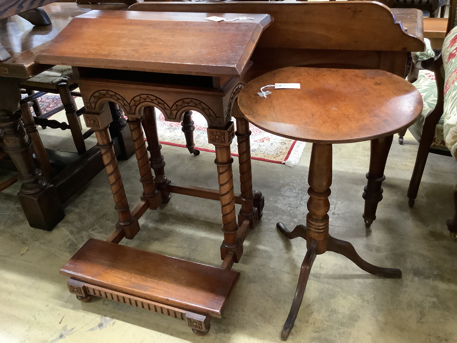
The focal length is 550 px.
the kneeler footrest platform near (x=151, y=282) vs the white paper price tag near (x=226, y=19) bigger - the kneeler footrest platform
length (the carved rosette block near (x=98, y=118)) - 9 cm
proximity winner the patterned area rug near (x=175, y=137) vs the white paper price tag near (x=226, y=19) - the white paper price tag
